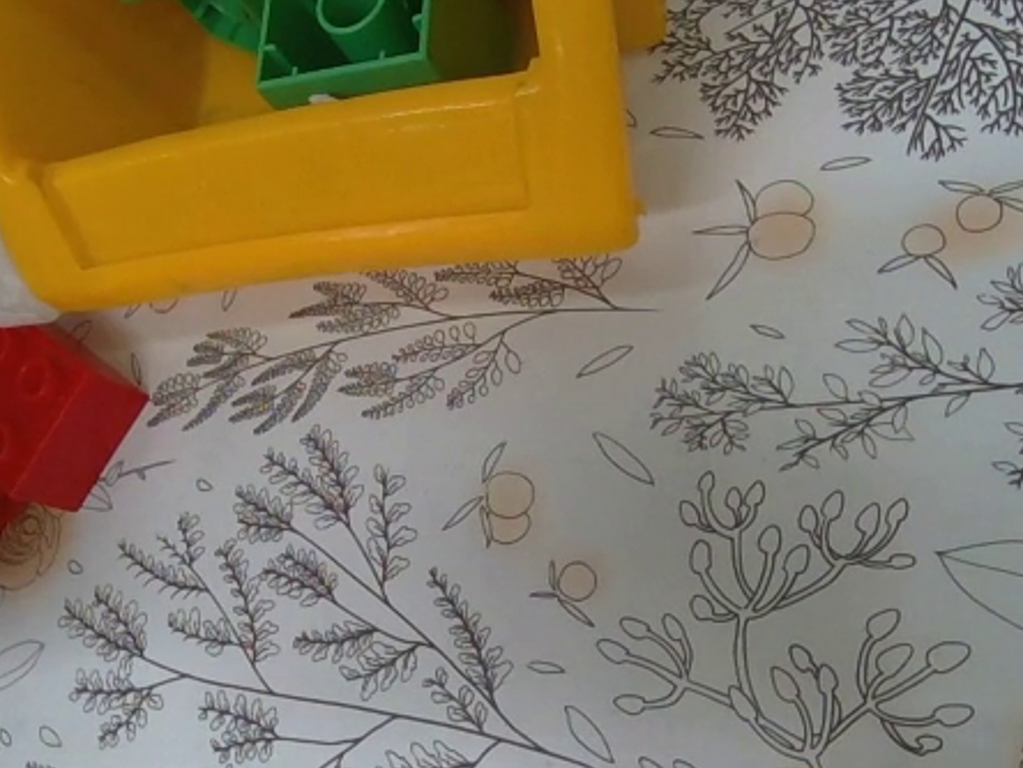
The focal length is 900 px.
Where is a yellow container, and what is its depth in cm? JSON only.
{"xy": [422, 181], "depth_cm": 14.3}
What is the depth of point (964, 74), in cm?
15.1
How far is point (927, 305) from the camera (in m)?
0.14
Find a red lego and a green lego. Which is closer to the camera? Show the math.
Red lego: at (26, 400), depth ≈ 18.9 cm
Green lego: at (381, 3), depth ≈ 14.6 cm
Comparison: 14.6 < 18.9
Closer: green lego
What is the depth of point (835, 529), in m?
0.14
